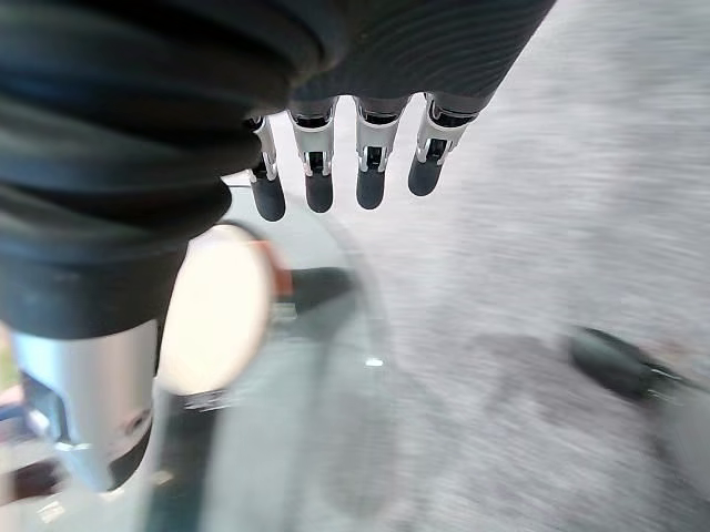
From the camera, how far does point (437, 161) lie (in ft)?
0.557

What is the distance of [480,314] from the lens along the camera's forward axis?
0.647m

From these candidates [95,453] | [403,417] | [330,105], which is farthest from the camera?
[403,417]

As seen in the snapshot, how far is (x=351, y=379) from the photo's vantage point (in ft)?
2.479

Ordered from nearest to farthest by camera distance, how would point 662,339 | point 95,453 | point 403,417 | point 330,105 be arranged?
point 95,453
point 330,105
point 662,339
point 403,417

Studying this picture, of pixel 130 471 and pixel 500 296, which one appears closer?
pixel 130 471

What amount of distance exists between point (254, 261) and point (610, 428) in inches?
22.71

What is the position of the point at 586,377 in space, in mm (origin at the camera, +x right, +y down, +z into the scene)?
(387, 146, 557)

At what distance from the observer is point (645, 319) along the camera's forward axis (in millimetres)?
529

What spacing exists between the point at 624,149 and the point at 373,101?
66.6 cm

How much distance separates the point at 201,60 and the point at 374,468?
2.545 feet

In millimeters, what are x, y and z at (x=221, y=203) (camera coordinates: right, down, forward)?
(-20, -14, 60)

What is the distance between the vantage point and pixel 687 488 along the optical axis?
19.01 inches

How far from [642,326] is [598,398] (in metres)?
0.127

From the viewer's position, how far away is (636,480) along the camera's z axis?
0.510 metres

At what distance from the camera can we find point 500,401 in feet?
2.007

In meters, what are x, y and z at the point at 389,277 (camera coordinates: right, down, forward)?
(0.107, -0.015, 0.746)

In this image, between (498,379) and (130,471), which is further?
(498,379)

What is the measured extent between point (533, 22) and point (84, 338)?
98 millimetres

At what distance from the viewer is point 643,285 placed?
536 millimetres

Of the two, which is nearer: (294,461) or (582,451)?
(582,451)

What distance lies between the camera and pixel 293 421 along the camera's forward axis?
2.672 feet

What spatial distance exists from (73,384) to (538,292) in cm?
67.0
